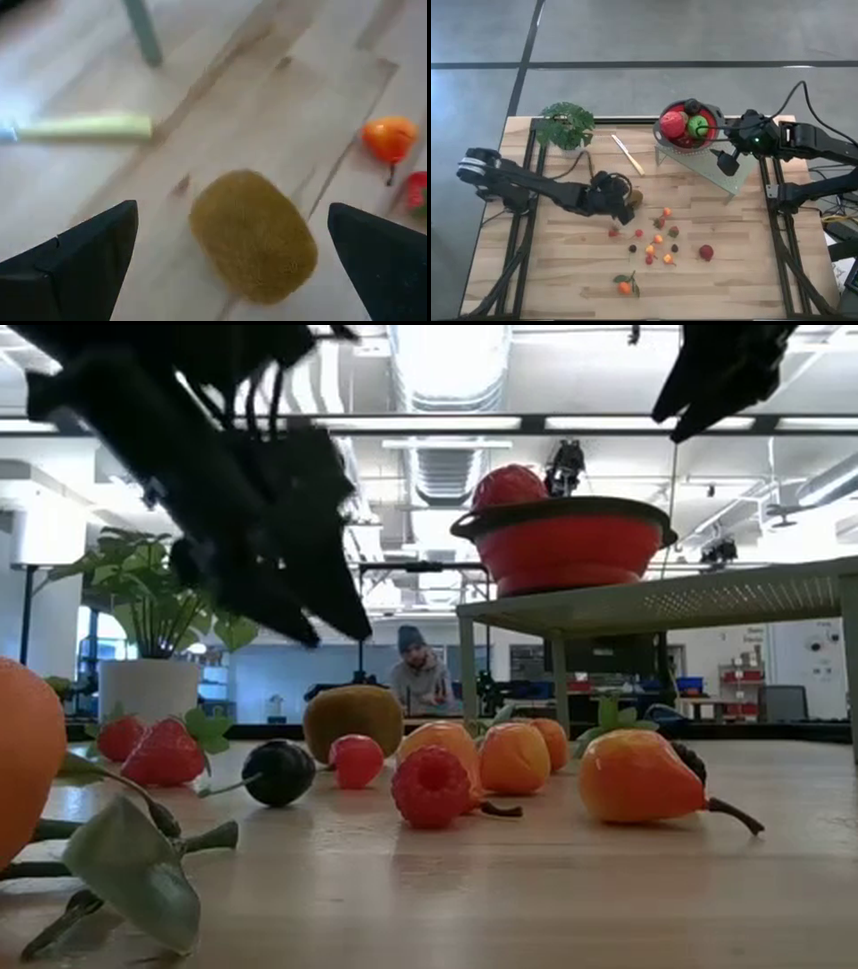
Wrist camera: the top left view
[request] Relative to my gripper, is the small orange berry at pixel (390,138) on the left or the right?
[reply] Right.
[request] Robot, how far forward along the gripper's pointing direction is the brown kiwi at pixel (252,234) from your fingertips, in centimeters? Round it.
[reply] 2 centimeters.
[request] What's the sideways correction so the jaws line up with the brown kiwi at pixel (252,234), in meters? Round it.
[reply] Right: 0.01 meters.
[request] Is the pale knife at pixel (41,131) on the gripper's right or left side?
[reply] Left.
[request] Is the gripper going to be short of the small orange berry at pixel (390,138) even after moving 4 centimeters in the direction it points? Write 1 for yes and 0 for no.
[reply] 1
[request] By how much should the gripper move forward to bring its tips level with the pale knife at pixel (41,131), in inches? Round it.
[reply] 5 inches.
